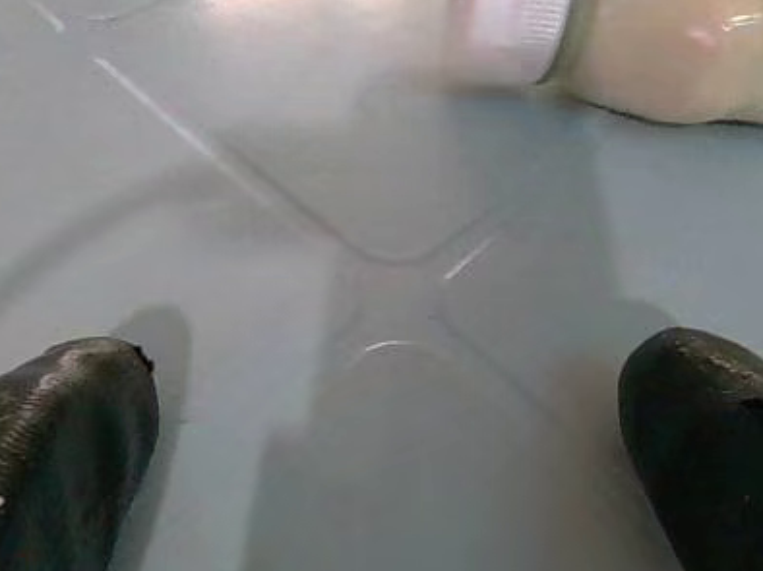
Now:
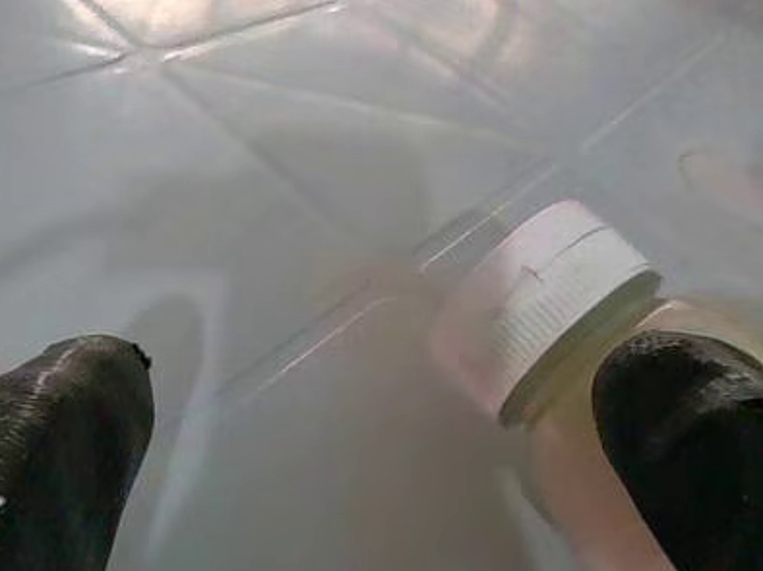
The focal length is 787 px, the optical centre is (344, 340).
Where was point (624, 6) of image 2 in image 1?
out of view
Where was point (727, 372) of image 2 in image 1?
on the gripper
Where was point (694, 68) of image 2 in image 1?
out of view
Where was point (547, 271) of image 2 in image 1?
moved
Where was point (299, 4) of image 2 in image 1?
out of view
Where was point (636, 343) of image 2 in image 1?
on the gripper
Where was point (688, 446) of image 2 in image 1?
on the gripper
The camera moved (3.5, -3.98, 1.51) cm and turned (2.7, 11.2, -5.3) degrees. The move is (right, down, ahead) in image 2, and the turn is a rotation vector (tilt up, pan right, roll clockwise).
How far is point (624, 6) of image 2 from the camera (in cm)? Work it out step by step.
In image 1: out of view, so can't triangulate
Depth ≈ 38.5 cm
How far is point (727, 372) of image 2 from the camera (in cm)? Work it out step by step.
In image 1: it moves with the camera, so can't triangulate
Depth ≈ 8.5 cm
